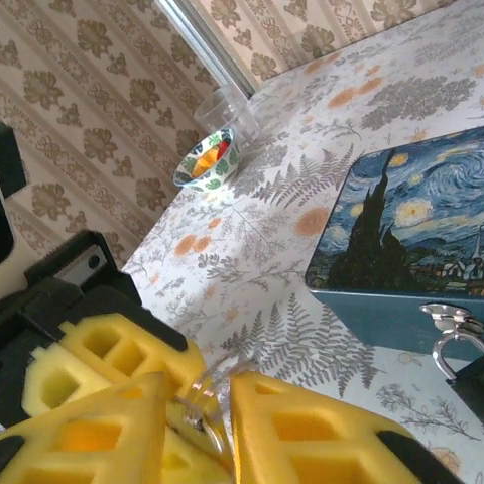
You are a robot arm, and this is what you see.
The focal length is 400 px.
Operator: are the fingers sitting to the right of the blue tin near (x=417, y=234)? True or false?
Robot: false
Operator: In camera terms, the target is the blue tin near (x=417, y=234): what left/right, up/down and forward/back move should the padlock near (x=483, y=383) make to get there?
Robot: left: 1.9 centimetres, up: 7.8 centimetres, forward: 2.7 centimetres
